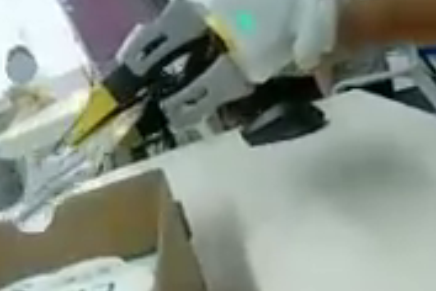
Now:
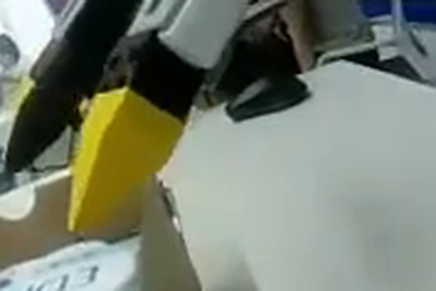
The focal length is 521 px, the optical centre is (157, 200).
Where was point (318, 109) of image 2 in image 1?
[333, 136]
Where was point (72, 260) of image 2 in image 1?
[88, 275]
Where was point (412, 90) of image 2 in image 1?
[425, 120]
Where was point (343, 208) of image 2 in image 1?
[353, 230]
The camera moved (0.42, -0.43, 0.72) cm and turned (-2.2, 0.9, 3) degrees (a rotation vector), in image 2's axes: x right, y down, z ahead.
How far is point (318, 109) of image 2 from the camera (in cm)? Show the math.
Same point in image 1: (333, 136)
Lens distortion: too large to triangulate
Estimated depth ≈ 51.7 cm
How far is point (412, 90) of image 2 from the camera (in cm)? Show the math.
Same point in image 1: (425, 120)
Lens distortion: too large to triangulate
Estimated depth ≈ 46.1 cm
